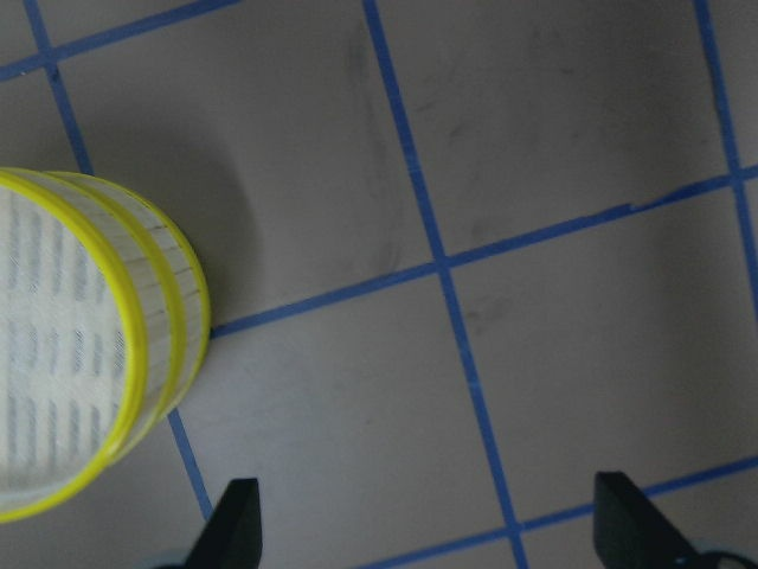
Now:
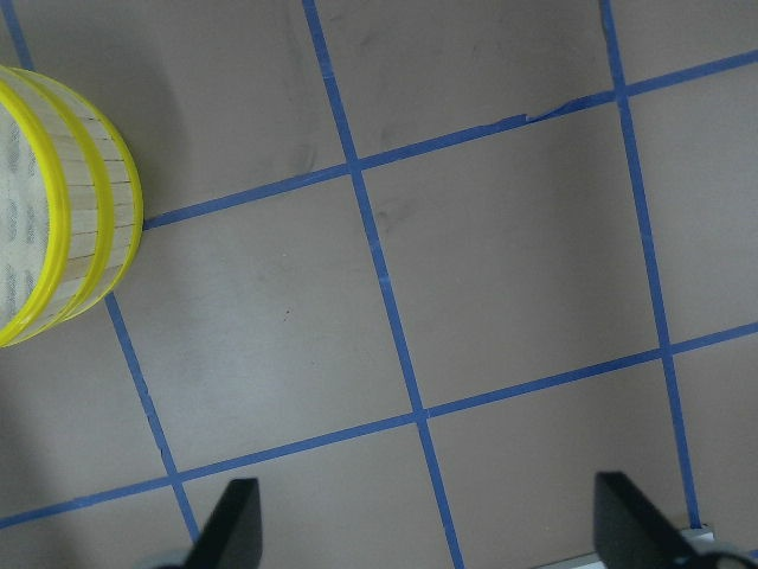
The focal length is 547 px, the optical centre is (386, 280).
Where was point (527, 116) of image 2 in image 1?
[633, 206]
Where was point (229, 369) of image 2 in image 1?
[303, 485]
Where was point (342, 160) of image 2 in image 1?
[429, 258]
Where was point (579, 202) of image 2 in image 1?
[690, 296]
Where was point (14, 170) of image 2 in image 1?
[81, 298]
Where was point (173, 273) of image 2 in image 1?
[242, 383]
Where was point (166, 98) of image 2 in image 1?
[236, 196]
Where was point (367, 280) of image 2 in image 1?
[456, 386]
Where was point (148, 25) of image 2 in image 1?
[217, 118]
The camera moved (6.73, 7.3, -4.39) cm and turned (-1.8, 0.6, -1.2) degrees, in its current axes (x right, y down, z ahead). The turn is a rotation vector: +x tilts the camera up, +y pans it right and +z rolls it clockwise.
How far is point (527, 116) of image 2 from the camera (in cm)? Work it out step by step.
In image 1: (633, 206)
Lens distortion: small
Corrected for the turn = (633, 206) rotated by (1.8, -0.6, 1.2) degrees = (629, 194)
Parallax in x = 629 - 527 = 102 px
Pixels from centre = 629 - 386 = 243 px
Depth = (focal length * move right - pixels from centre * move ahead) / parallax = (547 * 6.73 - 243 * (-4.39)) / 102 = (3681.31 - (-1066.77)) / 102 = 4748.08 / 102 = 46.5 cm
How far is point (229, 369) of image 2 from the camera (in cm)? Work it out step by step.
In image 1: (303, 485)
Lens distortion: small
Corrected for the turn = (303, 485) rotated by (1.8, -0.6, 1.2) degrees = (294, 464)
Parallax in y = 464 - 369 = 95 px
Pixels from centre = 464 - 280 = 184 px
Depth = (focal length * move down - pixels from centre * move ahead) / parallax = (547 * 7.3 - 184 * (-4.39)) / 95 = (3993.1 - (-807.76)) / 95 = 4800.86 / 95 = 50.5 cm
